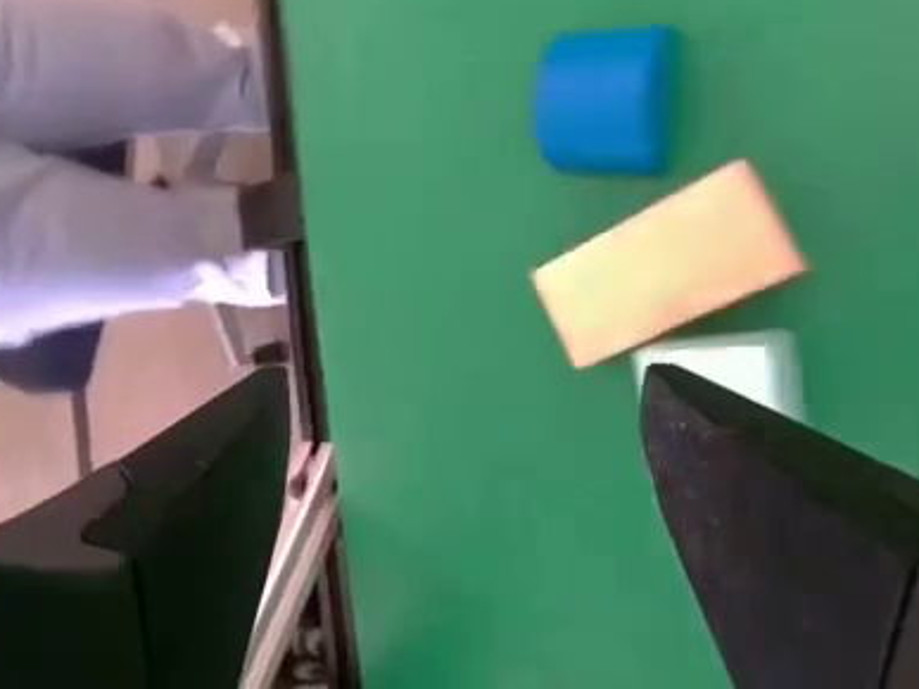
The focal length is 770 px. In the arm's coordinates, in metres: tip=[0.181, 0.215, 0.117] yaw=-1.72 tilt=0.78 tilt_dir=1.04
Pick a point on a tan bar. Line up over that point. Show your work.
Tan bar: pixel (668, 262)
Going straight down, the gripper lands at: (733, 311)
Offset right in the picture ≈ -0.016 m
Offset up in the picture ≈ 0.012 m
Picture right, in the arm's axes = (cos(yaw), sin(yaw)) = (cos(-1.72), sin(-1.72)) = (-0.149, -0.989)
Picture up, in the arm's axes = (-sin(yaw), cos(yaw)) = (0.989, -0.149)
Move = offset right × picture right + offset up × picture up = -0.016 × (-0.149, -0.989) + 0.012 × (0.989, -0.149) = (0.014, 0.014) m
Goal = tip + move = (0.181, 0.215) + (0.014, 0.014) = (0.195, 0.229) m
Distance to move = √(0.014² + 0.014²) = 0.01980 m
Lined up before the move (within 0.02 m)? 0.01980 < 0.02, so yes
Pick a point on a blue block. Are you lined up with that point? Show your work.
Blue block: pixel (609, 96)
Going straight down, the gripper lands at: (733, 311)
Offset right in the picture ≈ -0.030 m
Offset up in the picture ≈ 0.054 m
Picture right, in the arm's axes = (cos(yaw), sin(yaw)) = (cos(-1.72), sin(-1.72)) = (-0.149, -0.989)
Picture up, in the arm's axes = (-sin(yaw), cos(yaw)) = (0.989, -0.149)
Move = offset right × picture right + offset up × picture up = -0.030 × (-0.149, -0.989) + 0.054 × (0.989, -0.149) = (0.058, 0.022) m
Goal = tip + move = (0.181, 0.215) + (0.058, 0.022) = (0.239, 0.237) m
Distance to move = √(0.058² + 0.022²) = 0.062 m
Lined up (within 0.02 m)? 0.062 ≥ 0.02, so no
